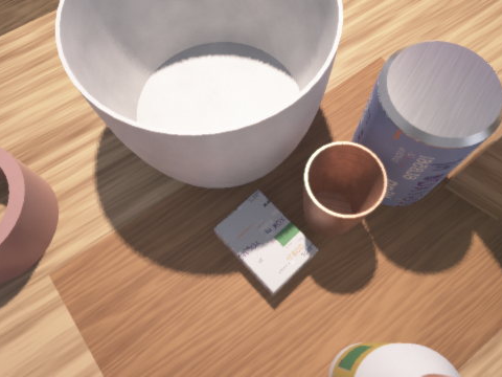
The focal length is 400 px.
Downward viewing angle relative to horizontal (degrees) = 69°
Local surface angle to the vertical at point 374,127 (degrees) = 0°
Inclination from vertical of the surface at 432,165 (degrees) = 0°
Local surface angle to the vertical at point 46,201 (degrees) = 0°
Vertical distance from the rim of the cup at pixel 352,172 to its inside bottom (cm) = 7.1 centimeters
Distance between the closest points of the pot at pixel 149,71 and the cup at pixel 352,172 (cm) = 1.9 centimeters
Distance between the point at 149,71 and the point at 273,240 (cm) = 19.2 centimeters
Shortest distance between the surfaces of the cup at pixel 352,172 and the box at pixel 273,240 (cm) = 1.0 centimeters
